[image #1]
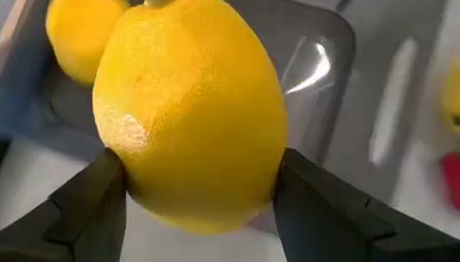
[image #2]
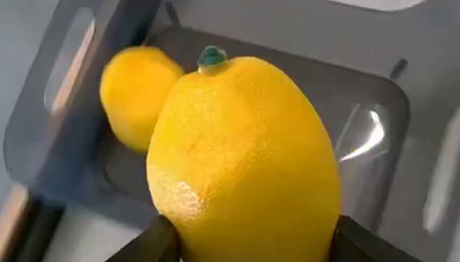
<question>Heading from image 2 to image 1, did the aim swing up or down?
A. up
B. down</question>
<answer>B.</answer>
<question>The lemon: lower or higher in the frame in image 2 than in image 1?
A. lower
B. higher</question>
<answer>A.</answer>
